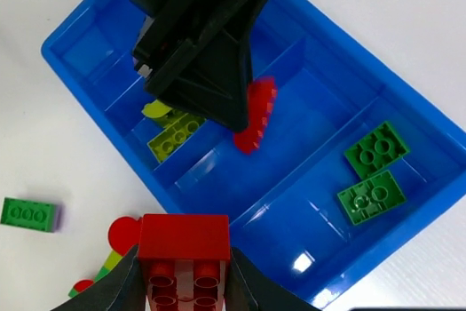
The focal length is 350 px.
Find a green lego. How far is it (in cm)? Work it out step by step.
Location: (382, 147)
Edge pixels: (354, 168), (398, 135)
Span in the image = √((398 − 354)² + (168 − 135)²) = 55 px
True span ≈ 4.5 cm
Depth = focal length × true span / span in the image = 350 × 4.5 / 55 = 28.6 cm
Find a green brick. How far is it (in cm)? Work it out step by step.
Location: (375, 195)
Edge pixels: (345, 211), (397, 184)
Span in the image = √((397 − 345)² + (211 − 184)²) = 59 px
True span ≈ 4.7 cm
Depth = focal length × true span / span in the image = 350 × 4.7 / 59 = 27.9 cm
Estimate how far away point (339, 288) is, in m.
0.246
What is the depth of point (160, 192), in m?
0.287
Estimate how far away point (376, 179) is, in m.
0.301
